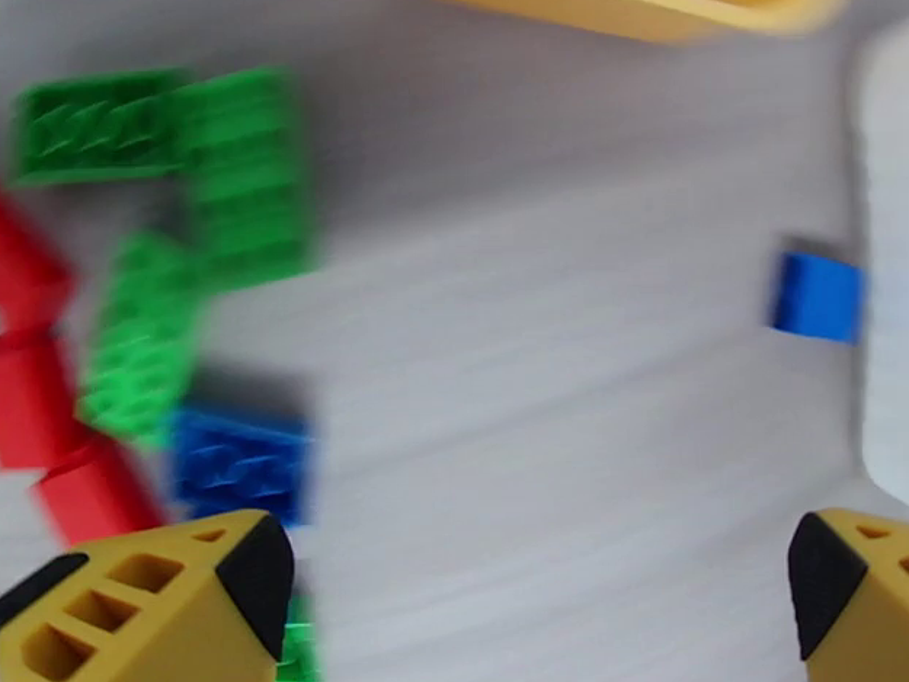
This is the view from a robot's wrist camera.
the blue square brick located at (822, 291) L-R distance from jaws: right 12 centimetres
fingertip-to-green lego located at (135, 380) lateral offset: left 12 centimetres
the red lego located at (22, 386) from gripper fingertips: 16 centimetres
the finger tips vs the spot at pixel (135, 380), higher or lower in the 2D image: lower
